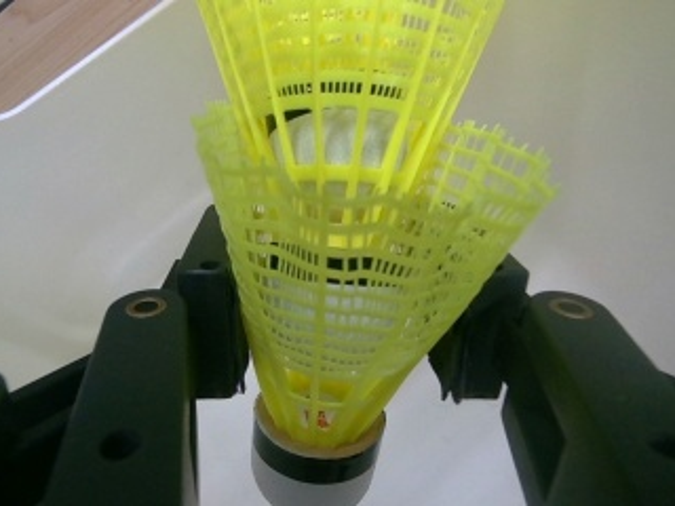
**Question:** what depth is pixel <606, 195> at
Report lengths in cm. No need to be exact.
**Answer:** 20

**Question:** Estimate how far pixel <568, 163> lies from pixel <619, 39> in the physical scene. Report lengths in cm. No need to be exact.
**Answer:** 6

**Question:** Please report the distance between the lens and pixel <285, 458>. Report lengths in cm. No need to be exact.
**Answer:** 9

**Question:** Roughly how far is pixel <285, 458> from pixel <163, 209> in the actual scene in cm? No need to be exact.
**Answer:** 13

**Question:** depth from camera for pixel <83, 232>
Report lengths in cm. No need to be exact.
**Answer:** 17

